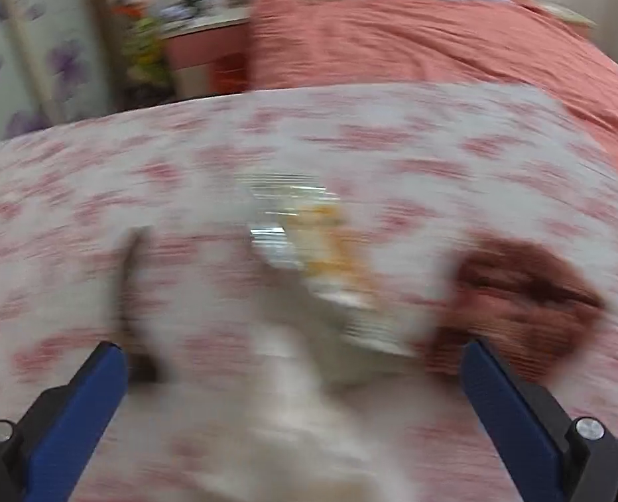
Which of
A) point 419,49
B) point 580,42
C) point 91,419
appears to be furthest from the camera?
point 580,42

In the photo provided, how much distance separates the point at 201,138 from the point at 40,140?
0.716 ft

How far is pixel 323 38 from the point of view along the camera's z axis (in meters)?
1.238

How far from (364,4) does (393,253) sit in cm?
168.1

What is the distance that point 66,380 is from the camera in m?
0.179

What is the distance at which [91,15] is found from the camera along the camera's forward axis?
65.41 inches

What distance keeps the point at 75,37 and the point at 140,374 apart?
6.569ft

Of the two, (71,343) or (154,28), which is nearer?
(71,343)

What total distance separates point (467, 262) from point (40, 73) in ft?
5.611

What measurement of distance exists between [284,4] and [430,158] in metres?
1.567

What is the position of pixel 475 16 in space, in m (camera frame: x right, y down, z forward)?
(0.728, -0.998, 1.437)

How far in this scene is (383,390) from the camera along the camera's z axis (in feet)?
0.565

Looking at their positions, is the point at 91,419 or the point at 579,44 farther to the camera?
the point at 579,44

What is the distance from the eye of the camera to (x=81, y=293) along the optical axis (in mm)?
220

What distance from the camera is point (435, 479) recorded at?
0.142m

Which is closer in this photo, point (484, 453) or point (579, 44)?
point (484, 453)

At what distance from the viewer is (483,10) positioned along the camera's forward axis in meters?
1.490

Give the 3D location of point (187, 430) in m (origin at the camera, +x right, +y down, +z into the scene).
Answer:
(-0.053, 0.080, 0.162)

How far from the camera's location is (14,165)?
0.344 meters

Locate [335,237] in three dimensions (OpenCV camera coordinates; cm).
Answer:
(1.4, -0.7, 21.8)

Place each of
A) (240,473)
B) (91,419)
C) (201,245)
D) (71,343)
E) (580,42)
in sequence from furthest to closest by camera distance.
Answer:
1. (580,42)
2. (201,245)
3. (71,343)
4. (240,473)
5. (91,419)

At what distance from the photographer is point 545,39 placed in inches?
50.15

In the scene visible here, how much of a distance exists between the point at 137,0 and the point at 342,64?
1.310 metres
